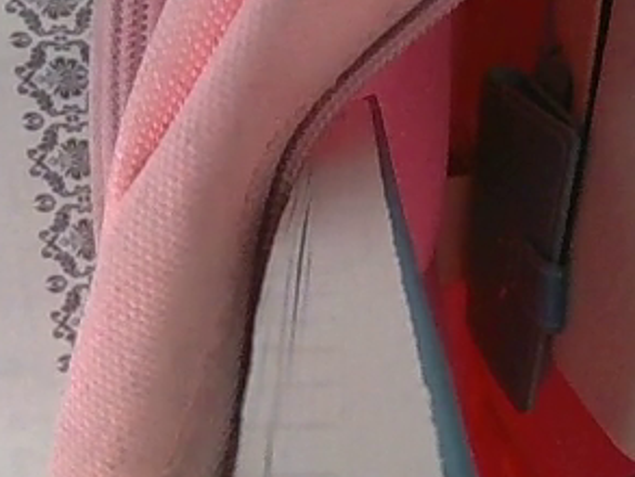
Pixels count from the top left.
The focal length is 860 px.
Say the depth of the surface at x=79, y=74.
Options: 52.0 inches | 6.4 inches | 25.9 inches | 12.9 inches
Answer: 25.9 inches
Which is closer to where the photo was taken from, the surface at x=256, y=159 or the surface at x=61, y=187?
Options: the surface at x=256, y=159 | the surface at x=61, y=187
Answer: the surface at x=256, y=159
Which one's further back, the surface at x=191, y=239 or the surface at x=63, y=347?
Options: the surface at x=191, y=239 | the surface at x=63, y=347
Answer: the surface at x=63, y=347
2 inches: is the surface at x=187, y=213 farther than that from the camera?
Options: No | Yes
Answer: Yes
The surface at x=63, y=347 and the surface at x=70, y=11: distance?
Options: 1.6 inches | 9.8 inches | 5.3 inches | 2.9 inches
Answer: 9.8 inches
